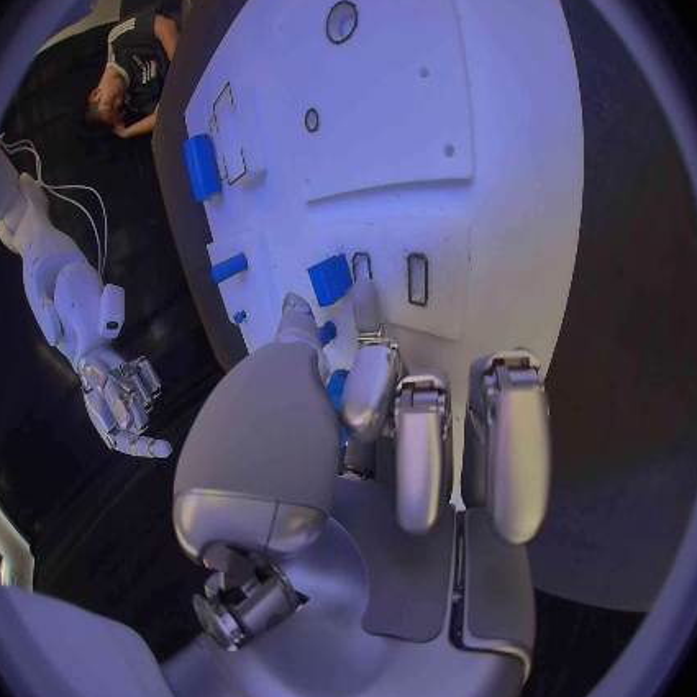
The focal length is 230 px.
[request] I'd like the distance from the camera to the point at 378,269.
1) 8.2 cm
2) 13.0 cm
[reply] 2
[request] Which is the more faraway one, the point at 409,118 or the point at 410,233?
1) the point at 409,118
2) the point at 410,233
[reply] 2
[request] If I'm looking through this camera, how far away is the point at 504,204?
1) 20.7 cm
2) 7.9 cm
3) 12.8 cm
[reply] 2
